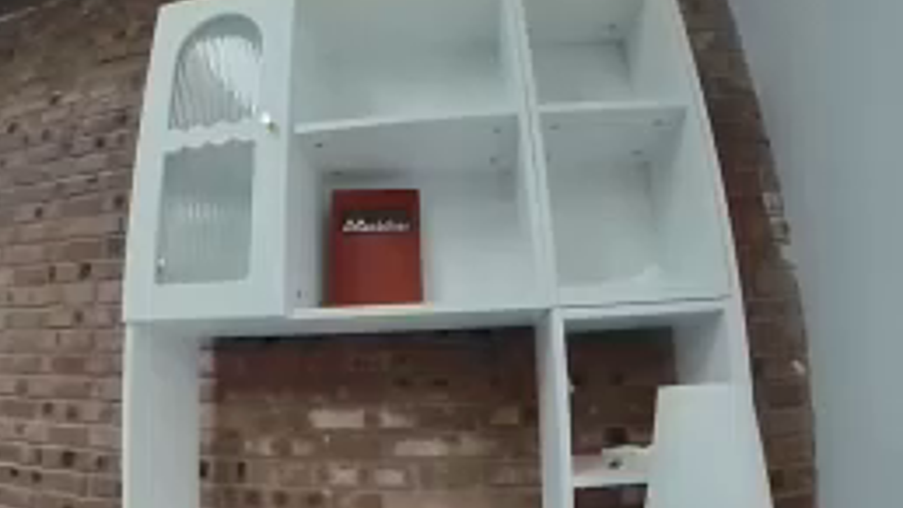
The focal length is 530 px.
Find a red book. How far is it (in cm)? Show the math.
Pixel: (369, 250)
Edges: (372, 190), (372, 306)
Apparent size = 306 - 190 = 116 px
Actual size ≈ 22.5 cm
Distance from the camera = focal length × actual size / apparent size = 530 × 22.5 / 116 = 102.8 cm
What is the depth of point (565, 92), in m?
1.085
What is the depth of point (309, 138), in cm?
91.3
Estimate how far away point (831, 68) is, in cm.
81.0
